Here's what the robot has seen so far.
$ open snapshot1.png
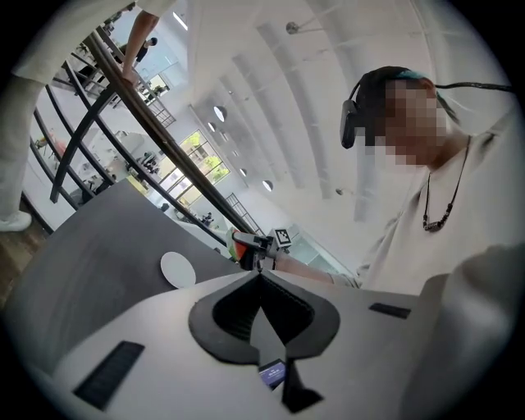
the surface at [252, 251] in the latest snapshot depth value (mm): 361
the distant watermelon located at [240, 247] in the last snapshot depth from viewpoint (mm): 344
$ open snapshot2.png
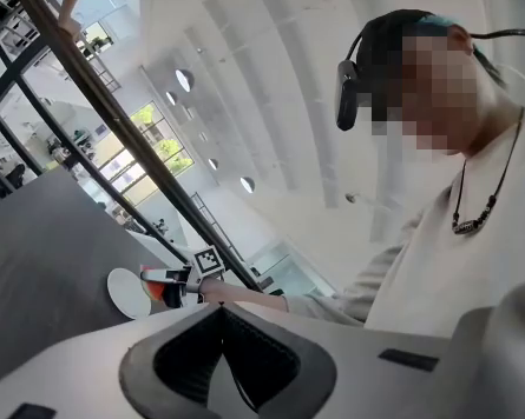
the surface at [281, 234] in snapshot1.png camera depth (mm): 393
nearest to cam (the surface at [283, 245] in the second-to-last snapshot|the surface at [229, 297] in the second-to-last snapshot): surface at [229, 297] in the second-to-last snapshot
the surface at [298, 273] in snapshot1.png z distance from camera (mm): 346
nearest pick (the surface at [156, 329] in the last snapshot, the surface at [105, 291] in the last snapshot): surface at [156, 329] in the last snapshot
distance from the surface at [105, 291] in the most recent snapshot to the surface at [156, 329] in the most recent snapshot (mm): 441
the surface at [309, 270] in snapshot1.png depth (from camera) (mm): 361
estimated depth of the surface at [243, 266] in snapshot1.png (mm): 359
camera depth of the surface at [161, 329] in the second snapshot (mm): 61
